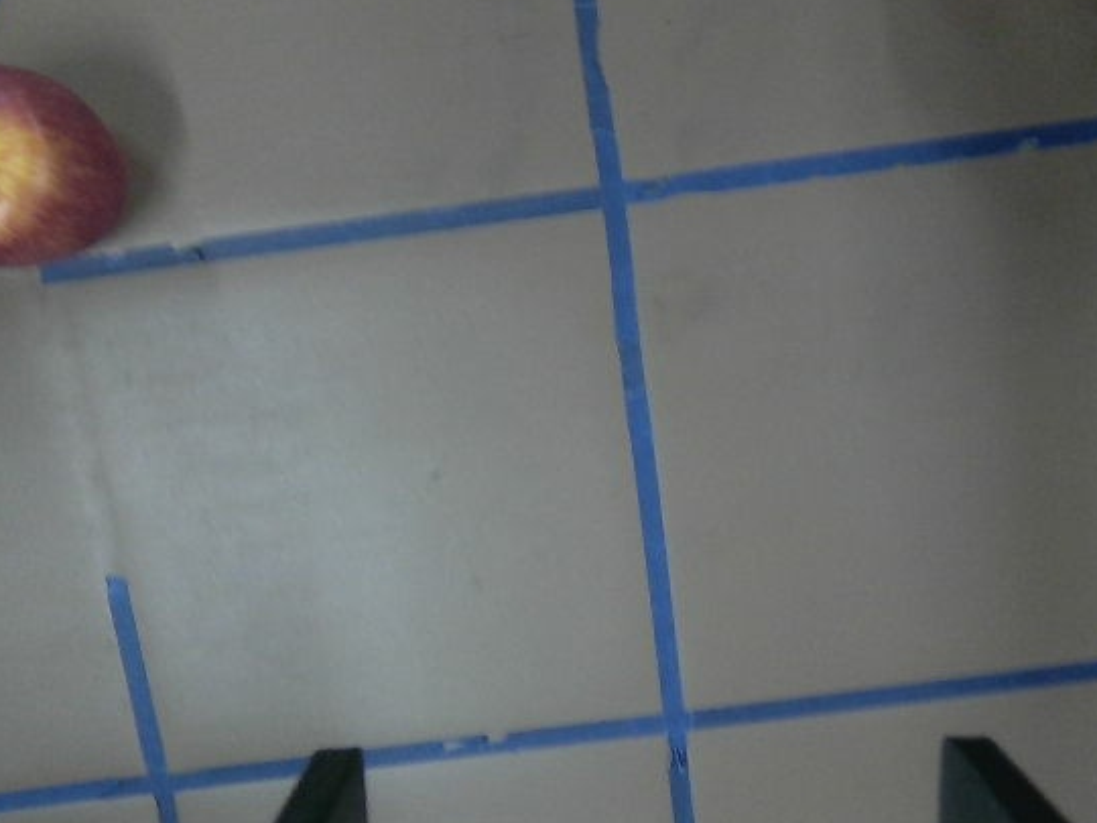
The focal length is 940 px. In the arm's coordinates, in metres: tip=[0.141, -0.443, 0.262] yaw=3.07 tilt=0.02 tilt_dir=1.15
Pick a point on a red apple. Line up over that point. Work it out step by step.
Red apple: pixel (25, 169)
Where the gripper would land: (610, 487)
Error right in the image ≈ -0.210 m
Error up in the image ≈ 0.132 m
Image right, in the arm's axes = (cos(yaw), sin(yaw)) = (cos(3.07), sin(3.07)) = (-0.997, 0.072)
Image up, in the arm's axes = (-sin(yaw), cos(yaw)) = (-0.072, -0.997)
Move = error right × image right + error up × image up = -0.210 × (-0.997, 0.072) + 0.132 × (-0.072, -0.997) = (0.200, -0.147) m
Target = tip + move = (0.141, -0.443) + (0.200, -0.147) = (0.341, -0.590) m
Distance to move = √(0.200² + (-0.147)²) = 0.248 m
Already lined up (within 0.02 m)? 0.248 ≥ 0.02, so no
